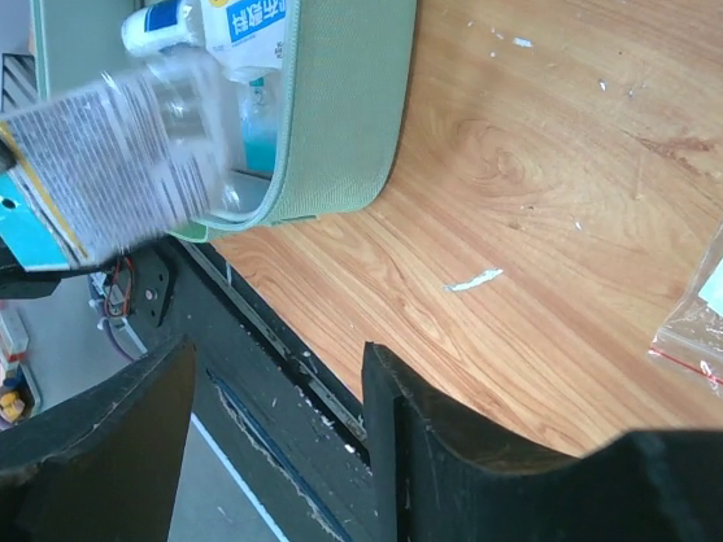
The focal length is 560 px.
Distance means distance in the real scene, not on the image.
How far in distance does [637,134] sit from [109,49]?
34.9cm

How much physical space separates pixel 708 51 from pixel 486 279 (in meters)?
0.119

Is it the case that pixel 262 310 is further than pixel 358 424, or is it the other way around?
pixel 262 310

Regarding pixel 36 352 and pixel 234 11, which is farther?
pixel 36 352

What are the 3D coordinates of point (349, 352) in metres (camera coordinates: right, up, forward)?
(-0.008, -0.049, 0.339)

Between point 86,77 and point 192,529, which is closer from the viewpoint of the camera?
point 86,77

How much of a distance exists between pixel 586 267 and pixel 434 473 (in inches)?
7.67

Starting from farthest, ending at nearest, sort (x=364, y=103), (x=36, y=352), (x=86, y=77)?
(x=36, y=352)
(x=86, y=77)
(x=364, y=103)

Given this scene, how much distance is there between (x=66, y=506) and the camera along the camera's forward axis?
6.4 centimetres

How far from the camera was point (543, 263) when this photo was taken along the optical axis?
252mm

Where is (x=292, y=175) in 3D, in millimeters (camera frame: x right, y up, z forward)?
(-30, 40, 235)

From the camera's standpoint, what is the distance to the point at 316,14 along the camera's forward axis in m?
0.215

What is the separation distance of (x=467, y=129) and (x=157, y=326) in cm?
33.5

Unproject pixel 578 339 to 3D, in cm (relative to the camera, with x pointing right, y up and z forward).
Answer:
(9.1, -2.9, 24.8)

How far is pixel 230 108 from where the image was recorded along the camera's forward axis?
7.60 inches

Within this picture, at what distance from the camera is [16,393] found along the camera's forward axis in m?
0.775

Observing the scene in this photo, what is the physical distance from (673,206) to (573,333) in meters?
0.064

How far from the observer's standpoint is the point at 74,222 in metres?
0.181

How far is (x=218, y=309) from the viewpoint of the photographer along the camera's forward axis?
1.381ft

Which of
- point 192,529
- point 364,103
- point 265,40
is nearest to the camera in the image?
point 364,103

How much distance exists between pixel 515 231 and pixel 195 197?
0.142m

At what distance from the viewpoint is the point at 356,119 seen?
0.254m

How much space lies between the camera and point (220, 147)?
0.191 metres
